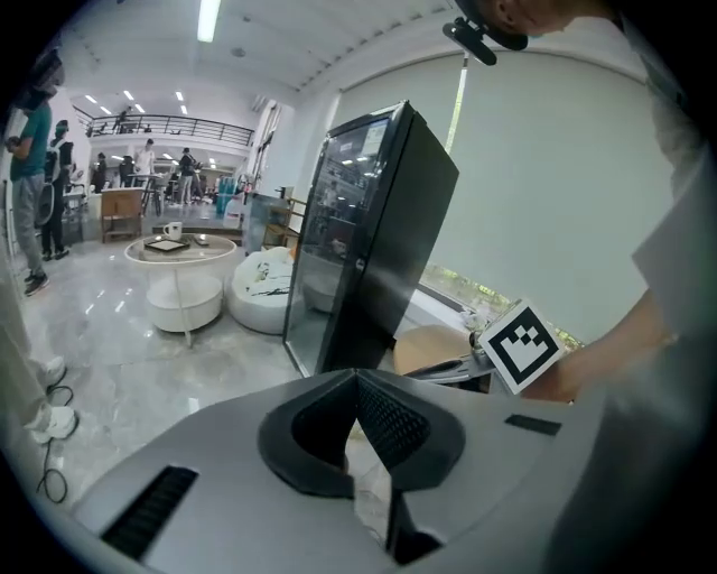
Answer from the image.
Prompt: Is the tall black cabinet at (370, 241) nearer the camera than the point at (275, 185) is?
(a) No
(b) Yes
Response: (b) Yes

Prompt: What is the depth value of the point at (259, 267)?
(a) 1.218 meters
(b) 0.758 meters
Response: (a) 1.218 meters

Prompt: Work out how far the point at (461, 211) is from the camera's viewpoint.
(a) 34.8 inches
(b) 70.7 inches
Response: (a) 34.8 inches

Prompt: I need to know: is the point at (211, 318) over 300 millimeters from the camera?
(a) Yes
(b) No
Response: (a) Yes

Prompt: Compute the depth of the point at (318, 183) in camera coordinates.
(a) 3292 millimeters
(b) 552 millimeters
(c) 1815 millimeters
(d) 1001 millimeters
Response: (b) 552 millimeters

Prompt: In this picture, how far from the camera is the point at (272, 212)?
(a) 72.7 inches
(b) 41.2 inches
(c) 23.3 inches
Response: (a) 72.7 inches

